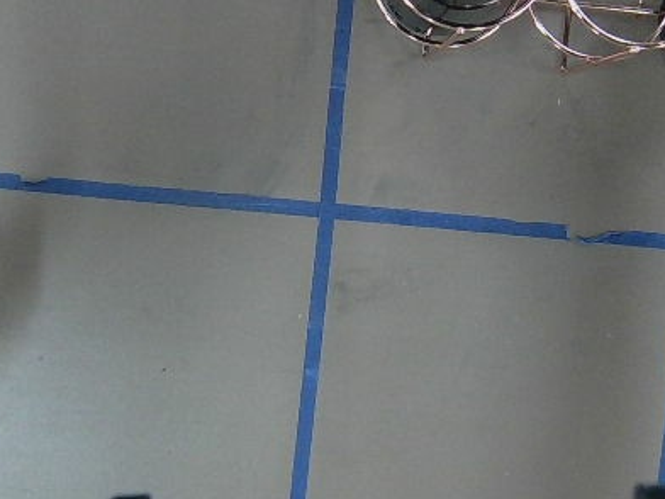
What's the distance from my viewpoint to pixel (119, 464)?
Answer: approx. 504 mm
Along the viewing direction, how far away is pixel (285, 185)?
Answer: approx. 488 mm
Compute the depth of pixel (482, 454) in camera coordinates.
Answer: approx. 512 mm
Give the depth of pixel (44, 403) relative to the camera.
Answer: approx. 498 mm
